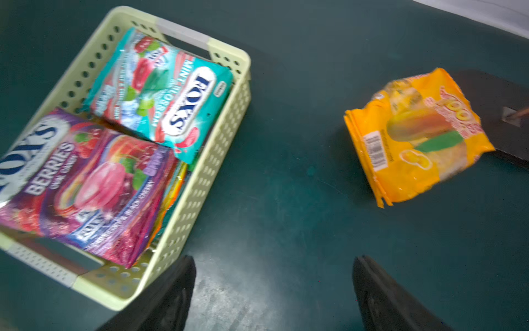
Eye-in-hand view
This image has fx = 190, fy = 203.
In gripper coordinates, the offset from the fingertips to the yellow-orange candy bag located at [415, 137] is 200 millimetres right, 1 millimetre up and 185 millimetres forward.
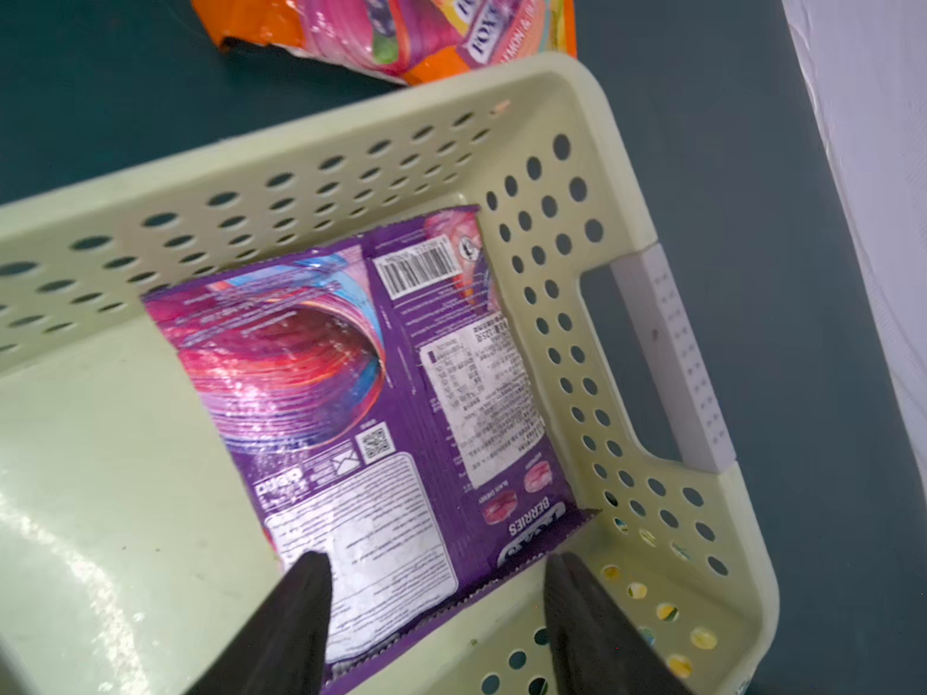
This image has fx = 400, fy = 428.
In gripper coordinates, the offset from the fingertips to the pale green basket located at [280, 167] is 40 millimetres left, 81 millimetres up and 49 millimetres forward.
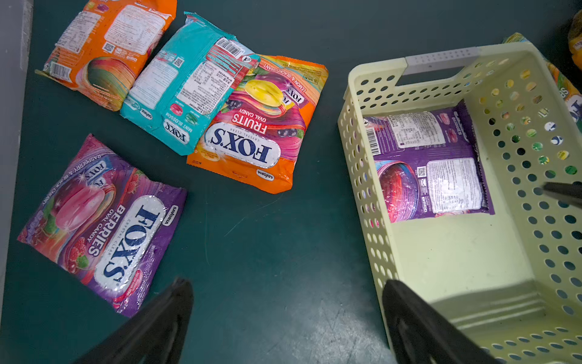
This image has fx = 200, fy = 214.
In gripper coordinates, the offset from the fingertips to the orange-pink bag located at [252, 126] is 44 millimetres left, 25 millimetres up and 189 millimetres forward.
